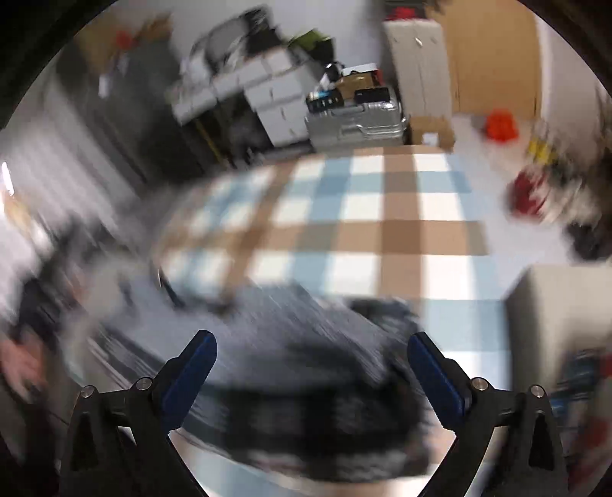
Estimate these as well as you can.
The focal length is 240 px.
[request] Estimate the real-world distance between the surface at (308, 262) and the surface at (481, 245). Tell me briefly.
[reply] Around 24.5 cm.
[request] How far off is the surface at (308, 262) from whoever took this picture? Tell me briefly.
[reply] The depth is 33.1 cm.
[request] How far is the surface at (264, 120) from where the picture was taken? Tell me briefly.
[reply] 122.0 cm.
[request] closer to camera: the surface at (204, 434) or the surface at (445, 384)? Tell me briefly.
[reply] The surface at (445, 384) is nearer.
